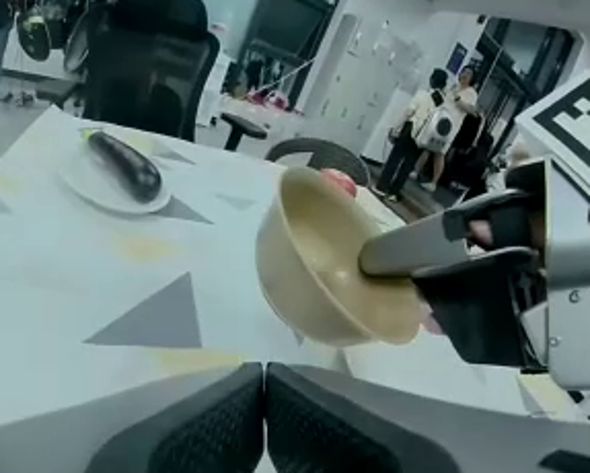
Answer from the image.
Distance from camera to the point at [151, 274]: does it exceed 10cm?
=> Yes
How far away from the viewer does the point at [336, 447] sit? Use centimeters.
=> About 7.6cm.
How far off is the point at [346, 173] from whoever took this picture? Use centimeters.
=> That's 153.7cm.
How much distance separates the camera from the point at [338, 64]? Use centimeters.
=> That's 319.3cm.
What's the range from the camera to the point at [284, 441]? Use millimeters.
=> Depth: 95mm.
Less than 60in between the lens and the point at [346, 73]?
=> No
